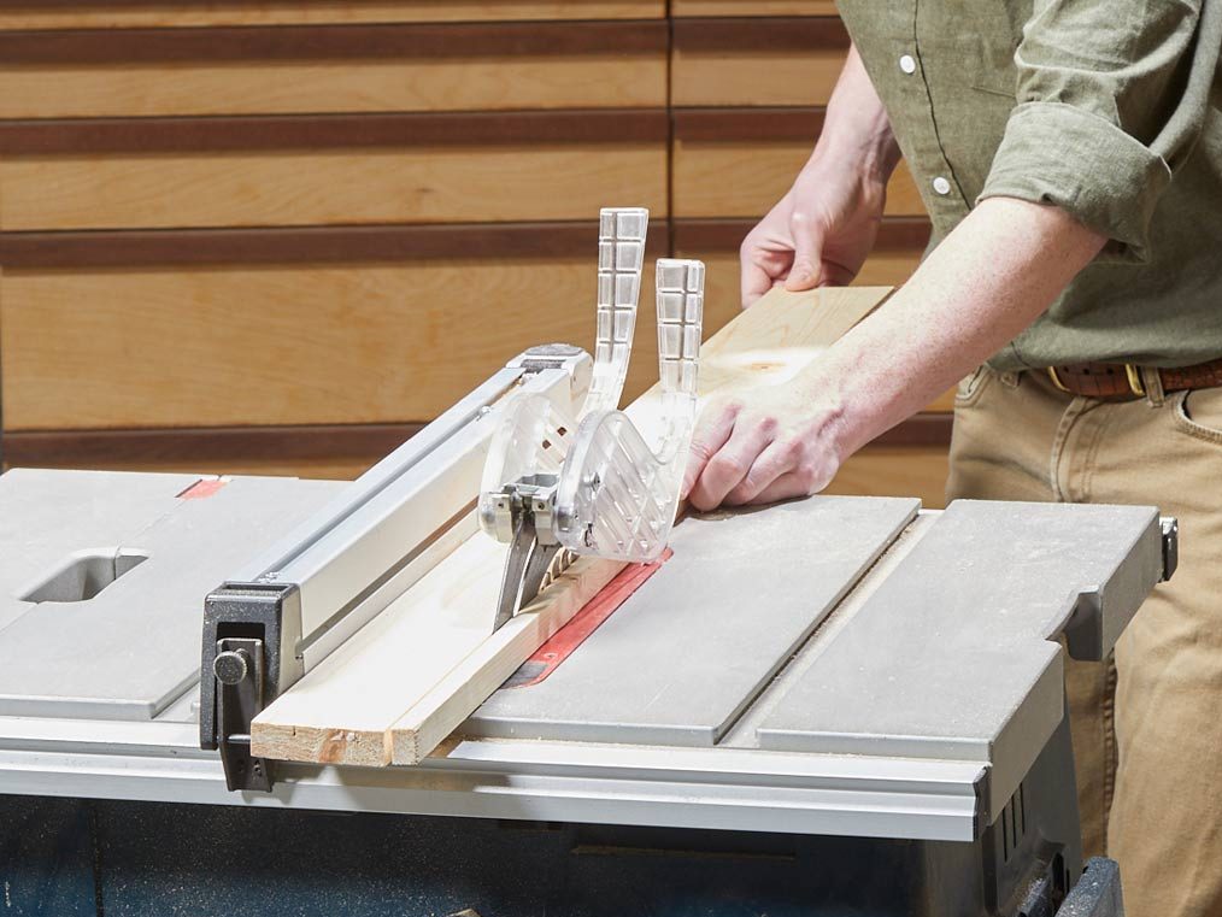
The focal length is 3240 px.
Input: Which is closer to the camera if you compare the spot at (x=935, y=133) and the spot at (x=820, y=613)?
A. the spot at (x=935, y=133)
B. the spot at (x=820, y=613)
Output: B.
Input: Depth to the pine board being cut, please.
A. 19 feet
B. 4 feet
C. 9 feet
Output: C.
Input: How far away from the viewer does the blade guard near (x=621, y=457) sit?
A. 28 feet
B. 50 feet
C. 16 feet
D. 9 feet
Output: D.
